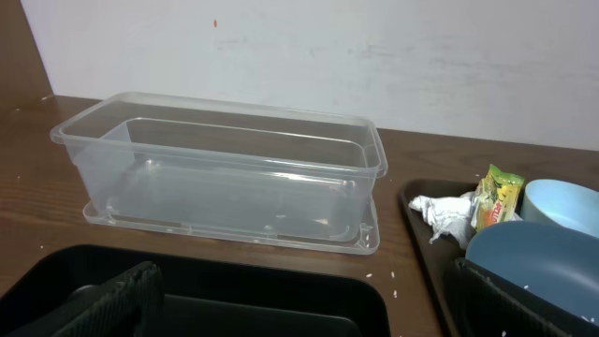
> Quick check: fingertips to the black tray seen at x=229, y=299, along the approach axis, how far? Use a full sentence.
In the pointing direction, the distance still to close between the jaws and the black tray seen at x=229, y=299 is 11.4 cm.
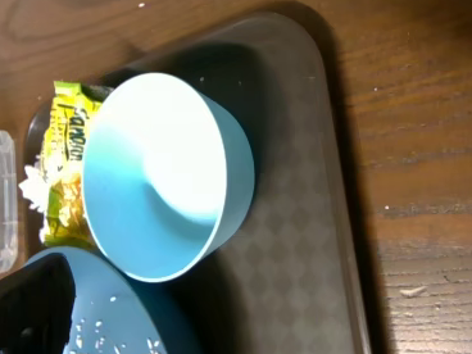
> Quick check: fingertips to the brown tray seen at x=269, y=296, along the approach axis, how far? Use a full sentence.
In the pointing direction, the distance still to close between the jaws and the brown tray is 11.3 cm.
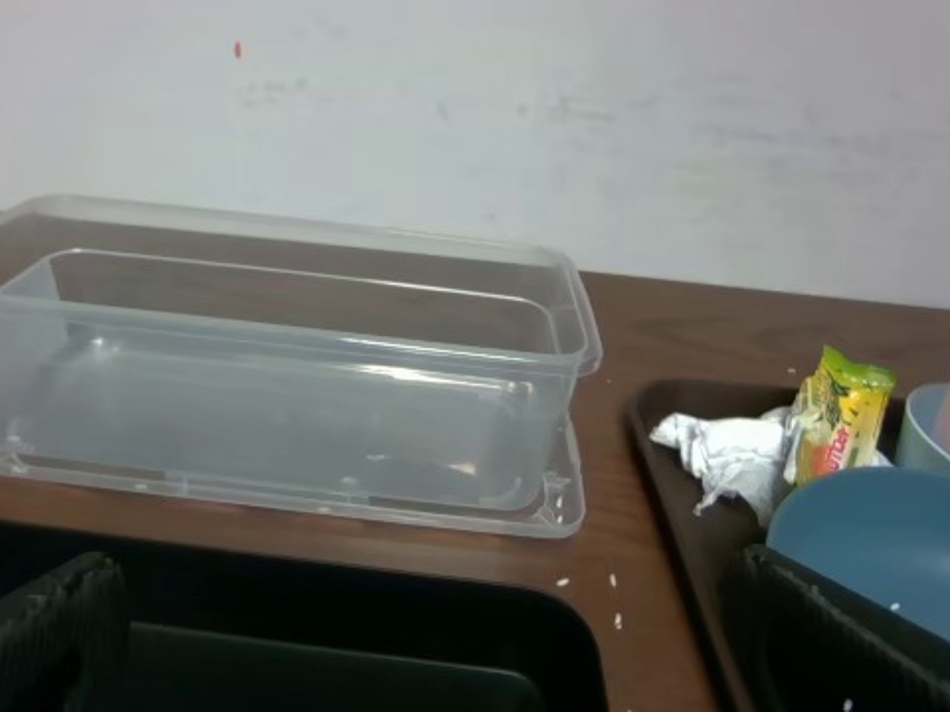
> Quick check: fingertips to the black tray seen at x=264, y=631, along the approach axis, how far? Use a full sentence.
In the pointing direction, the distance still to close between the jaws and the black tray seen at x=264, y=631 is 11.3 cm.
